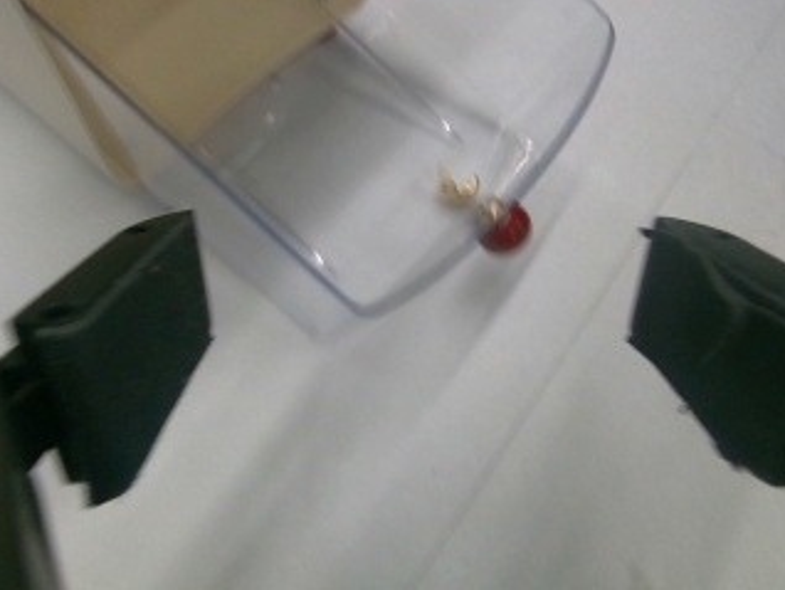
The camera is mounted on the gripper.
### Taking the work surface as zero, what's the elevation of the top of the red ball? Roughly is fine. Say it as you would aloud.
three centimetres

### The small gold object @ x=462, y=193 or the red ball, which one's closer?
the red ball

